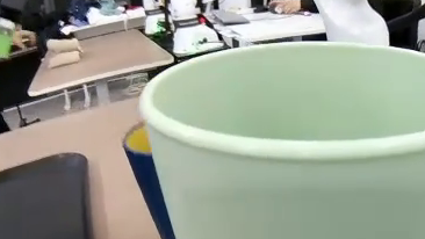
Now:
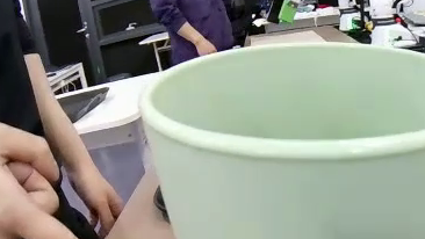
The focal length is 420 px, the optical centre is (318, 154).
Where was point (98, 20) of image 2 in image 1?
out of view
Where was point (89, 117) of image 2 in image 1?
out of view
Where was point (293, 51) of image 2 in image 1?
moved
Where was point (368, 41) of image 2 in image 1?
[171, 46]
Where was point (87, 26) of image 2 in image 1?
out of view
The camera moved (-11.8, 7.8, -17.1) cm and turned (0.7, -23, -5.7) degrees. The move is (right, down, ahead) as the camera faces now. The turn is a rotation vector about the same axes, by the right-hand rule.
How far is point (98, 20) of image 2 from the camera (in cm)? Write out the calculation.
In image 1: out of view, so can't triangulate
Estimated depth ≈ 401.8 cm
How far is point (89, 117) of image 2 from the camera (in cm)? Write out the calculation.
In image 1: out of view, so can't triangulate
Estimated depth ≈ 99.6 cm
